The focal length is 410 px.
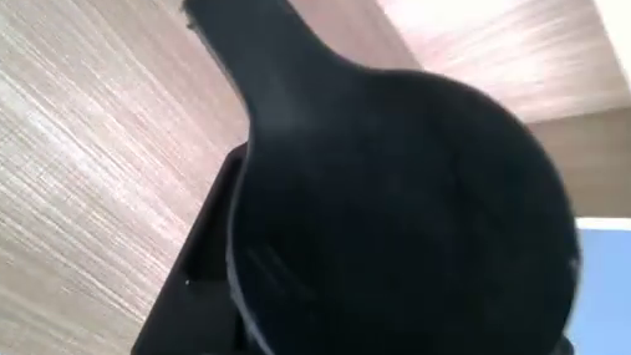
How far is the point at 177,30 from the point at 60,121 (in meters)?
0.117

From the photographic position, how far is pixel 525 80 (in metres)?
0.439

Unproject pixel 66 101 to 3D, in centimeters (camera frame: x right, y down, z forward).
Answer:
(-17.2, -5.3, 26.4)

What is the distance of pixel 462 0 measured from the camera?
1.329 feet

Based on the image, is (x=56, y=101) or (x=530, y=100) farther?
(x=530, y=100)

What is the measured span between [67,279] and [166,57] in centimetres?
17.9

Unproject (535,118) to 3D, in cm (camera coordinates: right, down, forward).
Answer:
(24.6, -6.6, 47.2)

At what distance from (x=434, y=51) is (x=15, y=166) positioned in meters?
0.418

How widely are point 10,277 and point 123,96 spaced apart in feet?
0.467

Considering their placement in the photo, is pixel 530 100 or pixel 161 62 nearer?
pixel 161 62

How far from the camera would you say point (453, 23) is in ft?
1.400

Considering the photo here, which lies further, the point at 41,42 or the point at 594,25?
the point at 594,25

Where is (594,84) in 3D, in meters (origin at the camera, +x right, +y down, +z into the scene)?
(0.266, -0.090, 0.406)

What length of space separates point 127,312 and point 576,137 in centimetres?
45.5

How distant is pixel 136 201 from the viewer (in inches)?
11.43

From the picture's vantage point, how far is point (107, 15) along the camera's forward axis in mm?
284

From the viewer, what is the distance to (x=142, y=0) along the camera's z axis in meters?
0.302

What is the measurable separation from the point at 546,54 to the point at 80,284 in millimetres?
451

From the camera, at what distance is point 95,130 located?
27.5cm

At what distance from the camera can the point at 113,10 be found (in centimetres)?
28.8

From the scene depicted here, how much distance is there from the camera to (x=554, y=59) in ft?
1.331
